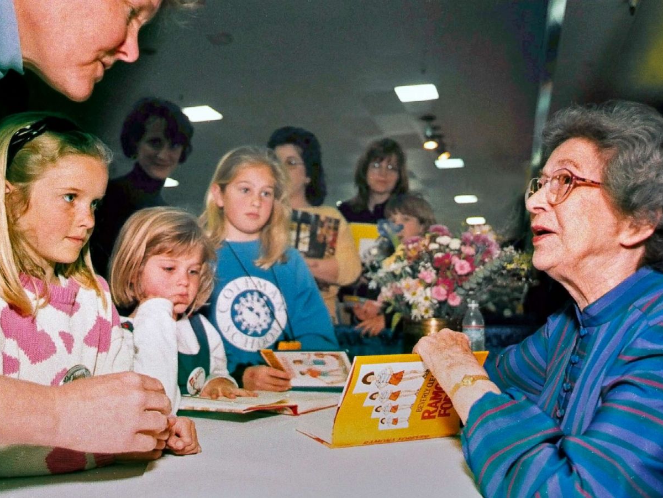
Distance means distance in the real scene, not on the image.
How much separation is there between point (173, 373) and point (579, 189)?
115 cm

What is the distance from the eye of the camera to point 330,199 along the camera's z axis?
2412 mm

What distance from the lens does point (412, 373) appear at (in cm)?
133

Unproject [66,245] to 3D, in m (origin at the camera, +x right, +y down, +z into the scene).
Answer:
(-0.60, -0.01, 1.38)

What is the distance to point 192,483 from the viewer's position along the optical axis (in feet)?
3.65

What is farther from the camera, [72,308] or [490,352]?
[490,352]

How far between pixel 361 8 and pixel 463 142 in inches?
26.6

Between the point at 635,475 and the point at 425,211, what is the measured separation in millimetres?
1683

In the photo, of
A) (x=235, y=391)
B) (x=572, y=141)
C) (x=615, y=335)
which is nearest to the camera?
(x=615, y=335)

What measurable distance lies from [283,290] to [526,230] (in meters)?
1.00

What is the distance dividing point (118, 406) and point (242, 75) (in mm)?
1514

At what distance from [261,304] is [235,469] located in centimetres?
98

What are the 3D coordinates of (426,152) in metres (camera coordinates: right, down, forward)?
(0.39, -0.40, 2.49)

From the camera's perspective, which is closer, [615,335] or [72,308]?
[615,335]

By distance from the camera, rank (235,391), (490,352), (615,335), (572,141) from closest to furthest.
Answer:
(615,335), (572,141), (235,391), (490,352)

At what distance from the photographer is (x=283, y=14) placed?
2178 mm

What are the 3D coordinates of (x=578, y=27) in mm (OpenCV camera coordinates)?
(1041, -929, 2521)

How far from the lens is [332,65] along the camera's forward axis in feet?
7.70

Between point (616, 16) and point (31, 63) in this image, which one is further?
point (616, 16)

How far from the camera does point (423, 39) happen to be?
240 centimetres

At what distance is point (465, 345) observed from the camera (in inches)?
55.9

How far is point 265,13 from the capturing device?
213cm

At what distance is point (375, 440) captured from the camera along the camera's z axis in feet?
4.53
